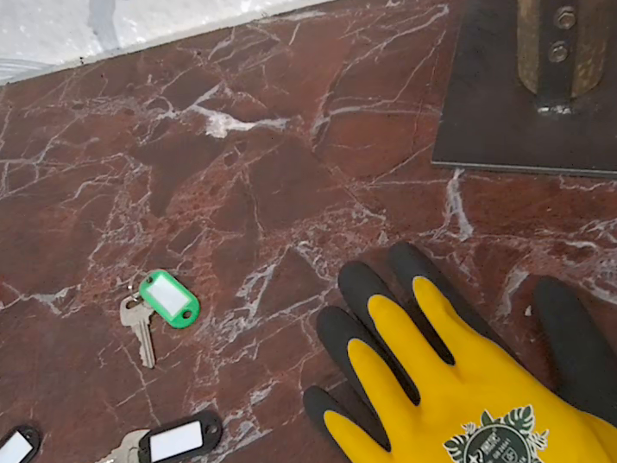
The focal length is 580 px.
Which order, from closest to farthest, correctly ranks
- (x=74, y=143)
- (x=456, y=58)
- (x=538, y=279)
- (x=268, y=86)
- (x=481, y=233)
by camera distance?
(x=538, y=279)
(x=481, y=233)
(x=456, y=58)
(x=268, y=86)
(x=74, y=143)

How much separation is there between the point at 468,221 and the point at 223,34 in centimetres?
26.8

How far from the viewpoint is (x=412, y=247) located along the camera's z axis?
1.023 feet

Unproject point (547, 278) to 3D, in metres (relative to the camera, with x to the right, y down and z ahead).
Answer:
(0.125, 0.024, 0.294)

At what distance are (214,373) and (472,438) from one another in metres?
0.158

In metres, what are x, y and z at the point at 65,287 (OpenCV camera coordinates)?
(-0.164, 0.038, 0.409)

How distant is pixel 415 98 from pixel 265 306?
0.557ft

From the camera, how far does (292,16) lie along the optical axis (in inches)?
19.22

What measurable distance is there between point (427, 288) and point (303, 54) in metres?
0.239

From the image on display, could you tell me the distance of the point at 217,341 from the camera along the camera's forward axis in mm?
351

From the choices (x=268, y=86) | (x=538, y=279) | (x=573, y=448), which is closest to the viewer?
(x=573, y=448)

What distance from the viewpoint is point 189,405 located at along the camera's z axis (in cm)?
33.4

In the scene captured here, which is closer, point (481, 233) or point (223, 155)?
point (481, 233)

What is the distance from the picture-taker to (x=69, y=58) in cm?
58.0

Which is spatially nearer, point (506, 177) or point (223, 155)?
point (506, 177)

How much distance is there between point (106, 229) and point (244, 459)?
198mm

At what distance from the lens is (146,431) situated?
0.331 metres

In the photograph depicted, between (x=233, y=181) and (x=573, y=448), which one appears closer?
(x=573, y=448)

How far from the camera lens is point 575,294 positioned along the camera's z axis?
28.4cm

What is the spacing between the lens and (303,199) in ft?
1.279

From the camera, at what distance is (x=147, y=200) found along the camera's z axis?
430 mm

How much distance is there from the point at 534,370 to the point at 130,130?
1.126 ft

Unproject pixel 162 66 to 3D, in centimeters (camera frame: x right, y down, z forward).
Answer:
(-11.7, -12.2, 50.3)
